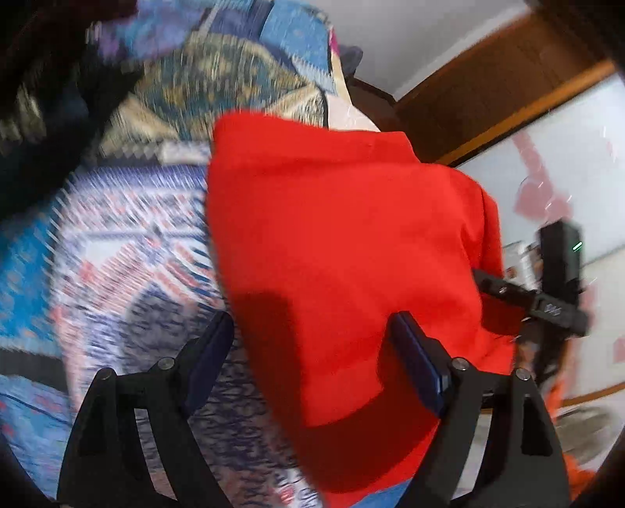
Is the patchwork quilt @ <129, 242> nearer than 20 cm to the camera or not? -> Yes
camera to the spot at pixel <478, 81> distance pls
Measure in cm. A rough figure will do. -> 109 cm
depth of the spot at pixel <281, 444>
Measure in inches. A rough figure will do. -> 4 in
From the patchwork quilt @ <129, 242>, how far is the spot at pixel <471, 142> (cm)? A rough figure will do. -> 126 cm
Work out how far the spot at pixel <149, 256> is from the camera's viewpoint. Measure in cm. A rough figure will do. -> 13 cm
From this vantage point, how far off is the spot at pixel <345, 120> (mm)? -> 241 mm
